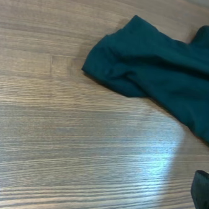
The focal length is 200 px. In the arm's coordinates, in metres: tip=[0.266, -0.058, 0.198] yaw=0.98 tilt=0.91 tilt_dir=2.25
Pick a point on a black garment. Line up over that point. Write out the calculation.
Black garment: pixel (195, 84)
Where the gripper would land: (40, 188)
Gap right in the picture ~ 0.320 m
Gap up in the picture ~ 0.230 m
Picture right, in the arm's axes = (cos(yaw), sin(yaw)) = (cos(0.98), sin(0.98)) = (0.557, 0.830)
Picture up, in the arm's axes = (-sin(yaw), cos(yaw)) = (-0.830, 0.557)
Move = gap right * picture right + gap up * picture up = 0.320 * (0.557, 0.830) + 0.230 * (-0.830, 0.557) = (-0.013, 0.394) m
New position = tip + move = (0.266, -0.058) + (-0.013, 0.394) = (0.253, 0.336) m
Distance to move = sqrt((-0.013)**2 + 0.394**2) = 0.394 m
Lined up before the move (within 0.02 m)? 0.394 >= 0.02, so no
